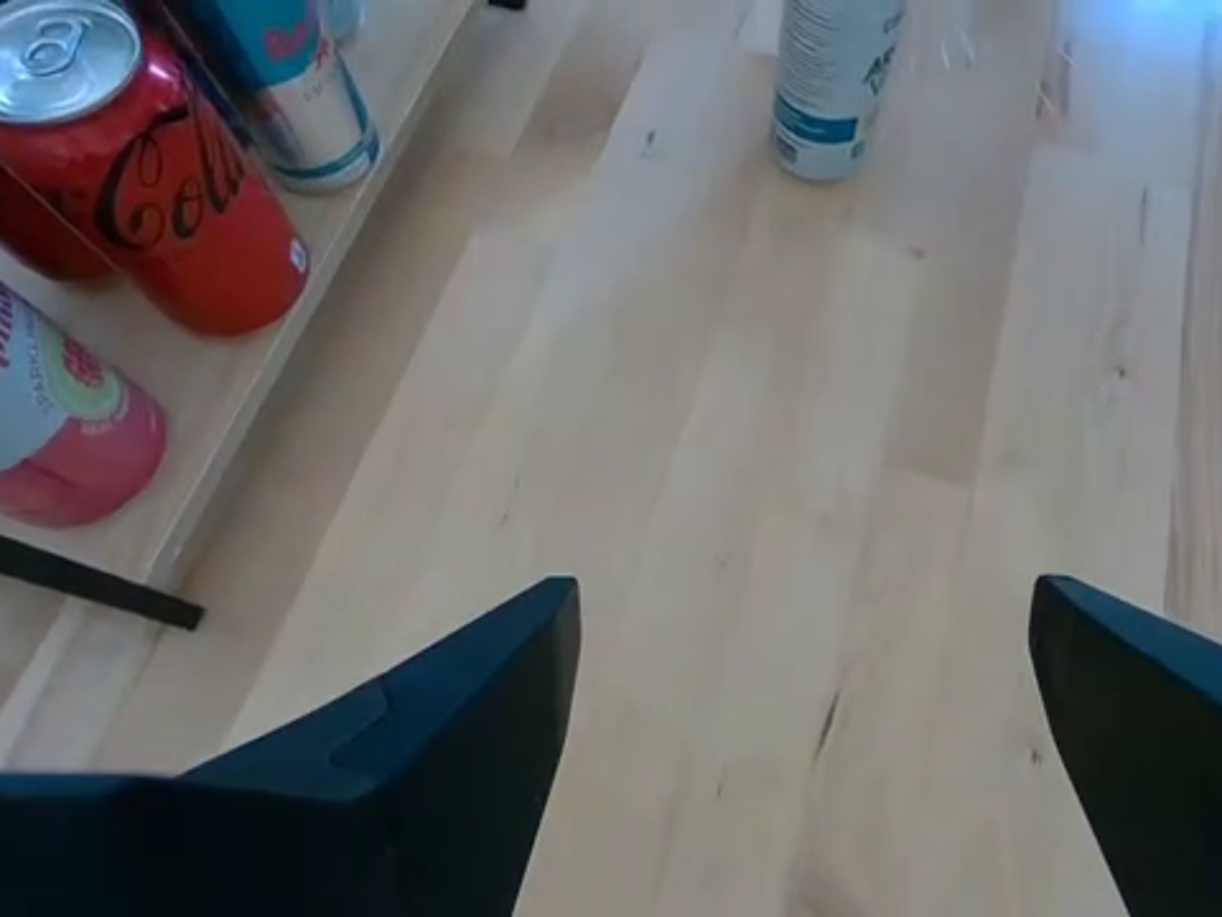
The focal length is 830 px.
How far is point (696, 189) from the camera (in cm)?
45.4
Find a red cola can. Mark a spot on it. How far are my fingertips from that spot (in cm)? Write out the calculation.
Where the fingertips would meet: pixel (796, 610), depth ≈ 11.0 cm
Red cola can: pixel (98, 123), depth ≈ 25.2 cm
Ahead = object depth - fingertip depth = 25.2 - 11.0 = 14.2 cm
Right of the fingertips ≈ -20.3 cm
Down from the fingertips ≈ -12.5 cm
Distance = sqrt(ahead^2 + right^2 + down^2) = sqrt(14.2^2 + (-20.3)^2 + (-12.5)^2) = 27.7 cm
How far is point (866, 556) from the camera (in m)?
0.378
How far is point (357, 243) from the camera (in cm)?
43.1
